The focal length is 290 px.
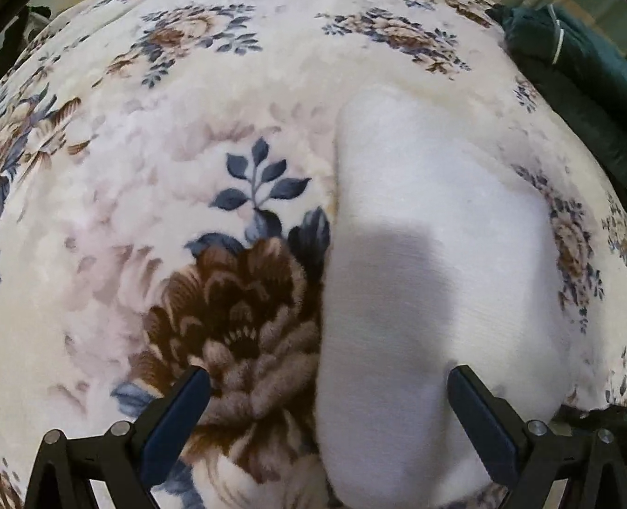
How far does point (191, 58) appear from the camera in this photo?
220 mm

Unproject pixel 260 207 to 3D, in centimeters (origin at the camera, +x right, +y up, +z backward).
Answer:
(-3.5, 3.1, -18.5)

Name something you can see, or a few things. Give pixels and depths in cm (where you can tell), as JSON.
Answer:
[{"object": "white knit sock", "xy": [424, 293]}, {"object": "dark green garment", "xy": [606, 120]}, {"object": "floral fleece blanket", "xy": [163, 162], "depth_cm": 18.1}]

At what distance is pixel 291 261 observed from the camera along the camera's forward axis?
0.581 feet

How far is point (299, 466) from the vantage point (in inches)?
5.33

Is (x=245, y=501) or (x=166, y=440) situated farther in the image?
(x=245, y=501)

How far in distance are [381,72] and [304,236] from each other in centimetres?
22.3

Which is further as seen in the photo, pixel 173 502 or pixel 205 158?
pixel 205 158

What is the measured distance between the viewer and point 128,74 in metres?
0.201

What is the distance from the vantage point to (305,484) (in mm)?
132

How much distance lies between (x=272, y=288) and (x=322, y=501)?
0.460 ft

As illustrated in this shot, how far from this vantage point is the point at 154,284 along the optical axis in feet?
0.507

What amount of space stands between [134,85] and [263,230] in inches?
8.02

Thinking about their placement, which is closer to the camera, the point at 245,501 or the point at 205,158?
the point at 245,501

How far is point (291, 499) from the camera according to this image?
0.126 metres

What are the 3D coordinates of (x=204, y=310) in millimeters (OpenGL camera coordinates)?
(-63, -32, -156)

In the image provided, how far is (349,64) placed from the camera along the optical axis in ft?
0.851

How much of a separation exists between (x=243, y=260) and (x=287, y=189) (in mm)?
58
